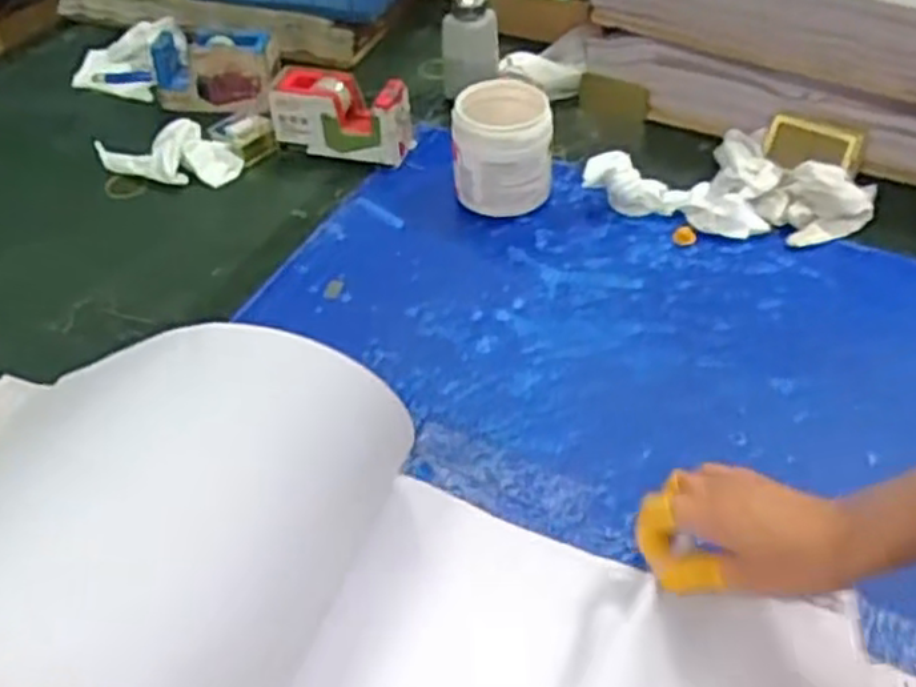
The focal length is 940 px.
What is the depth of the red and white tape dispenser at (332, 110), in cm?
101.5
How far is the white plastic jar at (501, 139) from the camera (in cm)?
93.2
